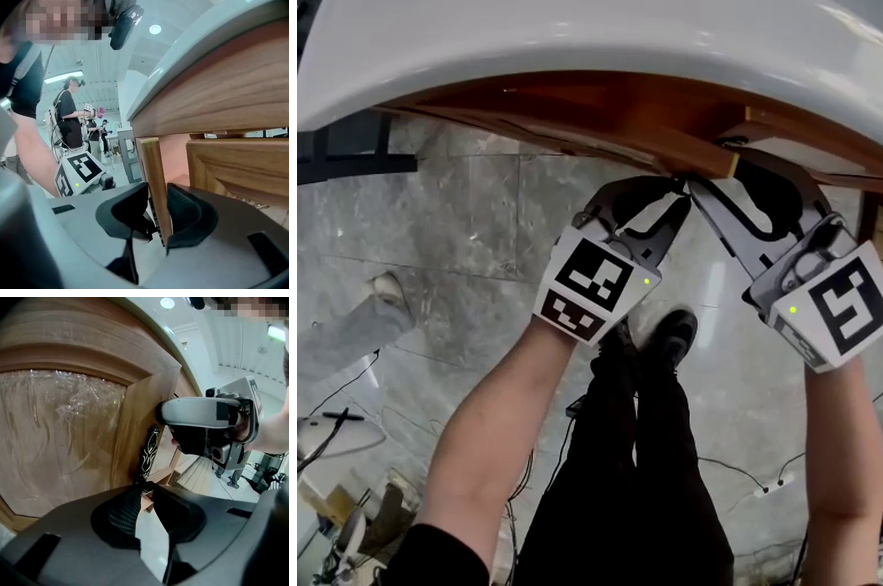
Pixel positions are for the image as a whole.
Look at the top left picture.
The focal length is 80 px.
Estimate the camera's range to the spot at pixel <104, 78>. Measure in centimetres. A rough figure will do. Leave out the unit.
253

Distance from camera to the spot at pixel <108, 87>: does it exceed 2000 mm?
Yes

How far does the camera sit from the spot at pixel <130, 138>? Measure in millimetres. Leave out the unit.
916

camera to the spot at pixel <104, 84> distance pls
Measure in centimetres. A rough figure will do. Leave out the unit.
277

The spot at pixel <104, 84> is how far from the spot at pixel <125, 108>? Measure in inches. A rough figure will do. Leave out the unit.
54

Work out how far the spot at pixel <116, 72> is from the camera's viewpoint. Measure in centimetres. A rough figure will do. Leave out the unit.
237

